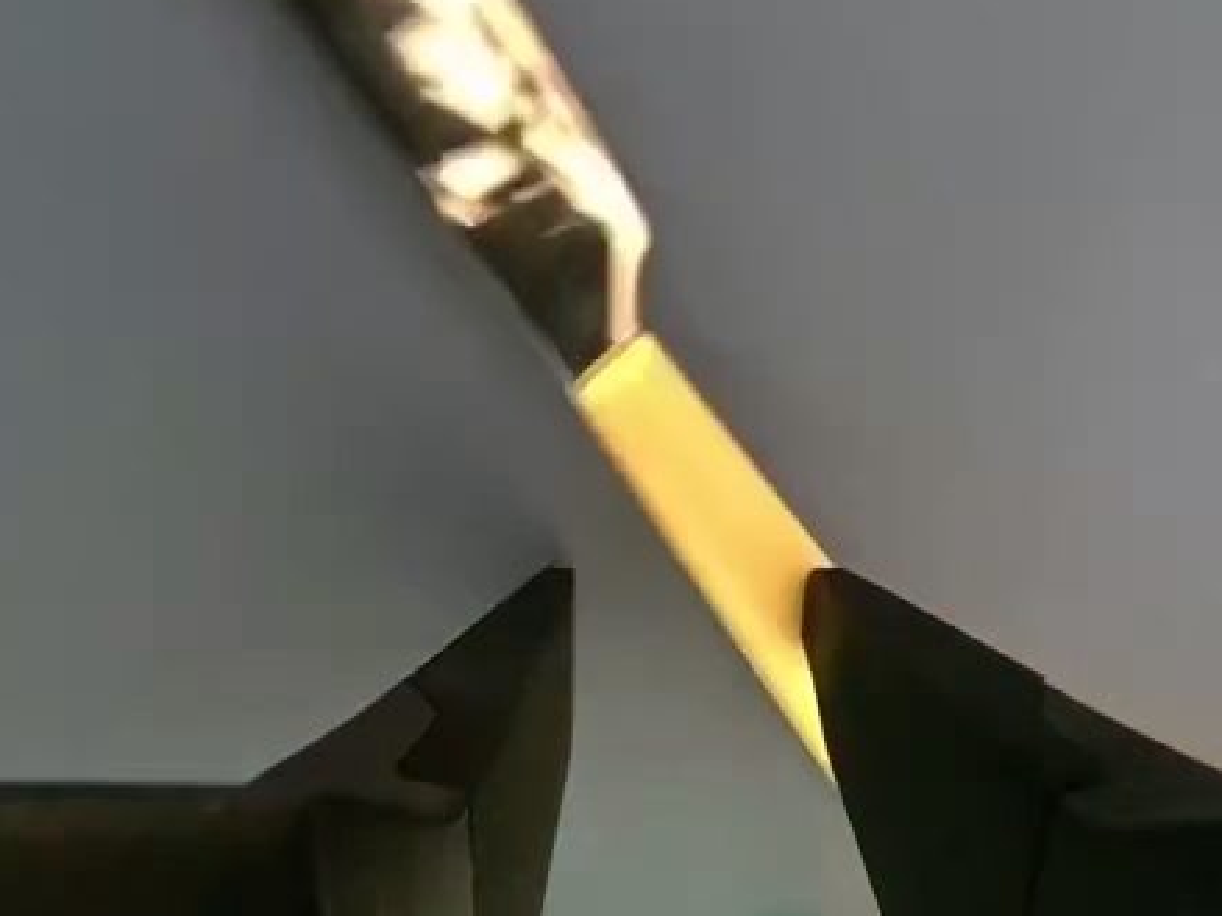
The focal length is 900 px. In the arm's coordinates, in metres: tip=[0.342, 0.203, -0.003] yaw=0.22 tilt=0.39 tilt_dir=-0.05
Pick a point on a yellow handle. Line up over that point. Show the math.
Yellow handle: at (680, 480)
Going straight down, the gripper lands at: (690, 603)
Gap right in the image ≈ -0.004 m
Gap up in the image ≈ 0.019 m
Image right, in the arm's axes = (cos(yaw), sin(yaw)) = (cos(0.22), sin(0.22)) = (0.976, 0.218)
Image up, in the arm's axes = (-sin(yaw), cos(yaw)) = (-0.218, 0.976)
Move = gap right × image right + gap up × image up = -0.004 × (0.976, 0.218) + 0.019 × (-0.218, 0.976) = (-0.008, 0.018) m
New position = tip + move = (0.342, 0.203) + (-0.008, 0.018) = (0.334, 0.221) m
Length of the move = √((-0.008)² + 0.018²) = 0.01970 m
Lined up before moving (within 0.02 m)? 0.01970 < 0.02, so yes
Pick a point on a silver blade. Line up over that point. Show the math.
Silver blade: at (460, 104)
Going straight down, the gripper lands at: (690, 603)
Gap right in the image ≈ -0.024 m
Gap up in the image ≈ 0.058 m
Image right, in the arm's axes = (cos(yaw), sin(yaw)) = (cos(0.22), sin(0.22)) = (0.976, 0.218)
Image up, in the arm's axes = (-sin(yaw), cos(yaw)) = (-0.218, 0.976)
Move = gap right × image right + gap up × image up = -0.024 × (0.976, 0.218) + 0.058 × (-0.218, 0.976) = (-0.036, 0.051) m
New position = tip + move = (0.342, 0.203) + (-0.036, 0.051) = (0.306, 0.254) m
Length of the move = √((-0.036)² + 0.051²) = 0.062 m
Lined up before moving (within 0.02 m)? 0.062 ≥ 0.02, so no
